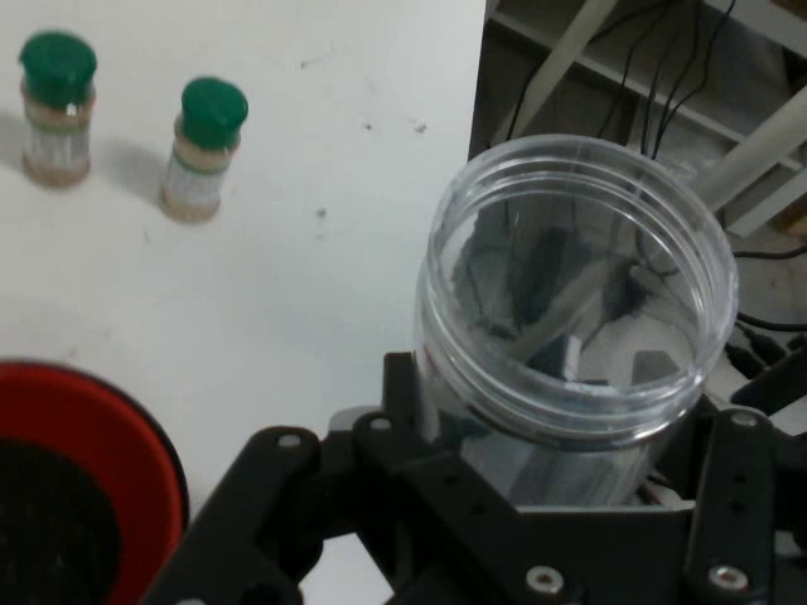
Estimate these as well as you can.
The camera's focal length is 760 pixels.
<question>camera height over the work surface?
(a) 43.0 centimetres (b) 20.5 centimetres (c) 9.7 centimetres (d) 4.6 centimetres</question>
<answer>(a)</answer>
